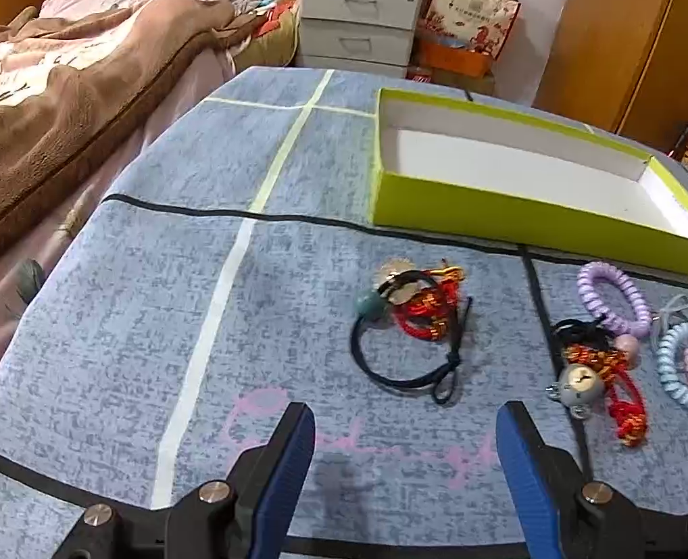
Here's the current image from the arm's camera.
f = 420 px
> Estimate the camera's range to the surface at <428, 299>.
17.2 cm
> distance from camera to the surface at <85, 245>?
19.2 cm
> what's the real distance the surface at <363, 407> to the surface at <247, 503>
8.2 cm
> If I drew a straight line from the surface at <301, 224> to the surface at <428, 299>, how long would it be?
8.5 cm
> How far off is the surface at <576, 330> from whoever took this picture?
17.8 cm
> Which is the closer of the two, the surface at <247, 503> or the surface at <301, 224>?
the surface at <247, 503>
> What's the z-distance of the surface at <592, 97> from the camera?
107.5 cm
